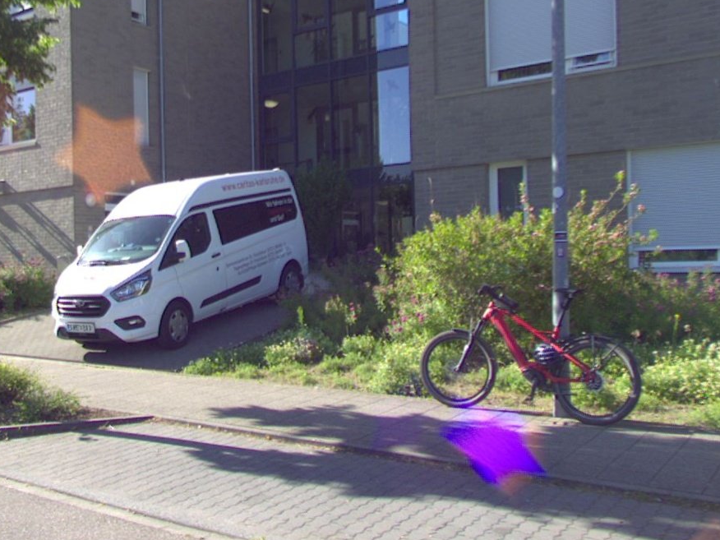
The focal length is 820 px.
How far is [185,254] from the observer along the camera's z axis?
11427mm

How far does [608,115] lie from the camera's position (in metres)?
13.7

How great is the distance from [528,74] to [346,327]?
599 centimetres

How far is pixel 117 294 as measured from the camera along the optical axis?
10983 mm

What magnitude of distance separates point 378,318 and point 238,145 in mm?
11865

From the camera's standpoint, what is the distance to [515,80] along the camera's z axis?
14722 millimetres

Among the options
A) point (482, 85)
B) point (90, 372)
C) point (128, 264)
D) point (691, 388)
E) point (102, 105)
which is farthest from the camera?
point (102, 105)

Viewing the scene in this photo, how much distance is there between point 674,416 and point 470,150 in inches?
304

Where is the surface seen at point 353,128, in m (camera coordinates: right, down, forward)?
(-0.29, -4.61, 27.91)

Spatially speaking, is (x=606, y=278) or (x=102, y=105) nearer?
(x=606, y=278)

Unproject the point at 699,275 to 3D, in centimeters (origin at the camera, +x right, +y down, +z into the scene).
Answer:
(441, 6, 1215)

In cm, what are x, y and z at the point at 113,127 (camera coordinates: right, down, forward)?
(-560, -318, 1805)

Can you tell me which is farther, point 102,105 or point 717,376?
point 102,105

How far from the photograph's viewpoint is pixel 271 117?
26553mm

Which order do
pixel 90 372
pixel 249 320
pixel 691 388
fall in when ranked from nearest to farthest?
pixel 691 388, pixel 90 372, pixel 249 320

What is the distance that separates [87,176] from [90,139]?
833 mm

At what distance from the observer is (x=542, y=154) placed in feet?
46.6

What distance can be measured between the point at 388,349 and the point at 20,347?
6132mm

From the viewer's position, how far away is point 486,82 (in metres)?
14.8

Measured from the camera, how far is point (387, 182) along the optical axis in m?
21.2

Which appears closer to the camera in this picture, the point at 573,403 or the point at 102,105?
the point at 573,403

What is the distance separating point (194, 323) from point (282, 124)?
42.8 ft

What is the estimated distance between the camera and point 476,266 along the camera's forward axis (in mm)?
10584
